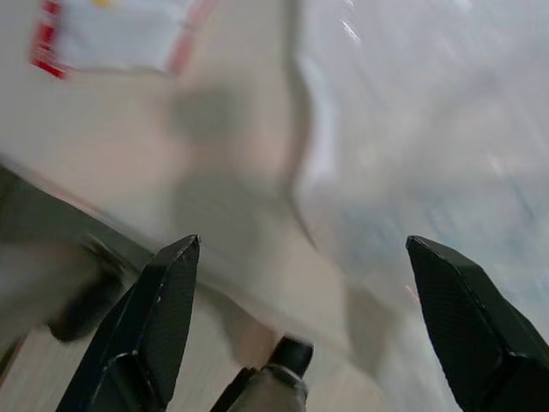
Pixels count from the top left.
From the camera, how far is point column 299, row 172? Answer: 23.6 cm.
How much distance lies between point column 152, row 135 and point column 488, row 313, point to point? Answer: 24.8 cm.
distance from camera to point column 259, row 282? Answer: 23.4 cm.
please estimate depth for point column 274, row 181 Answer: 23.9 cm.
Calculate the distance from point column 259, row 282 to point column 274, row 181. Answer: 6.9 cm.
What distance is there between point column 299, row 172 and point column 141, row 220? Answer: 12.2 cm.
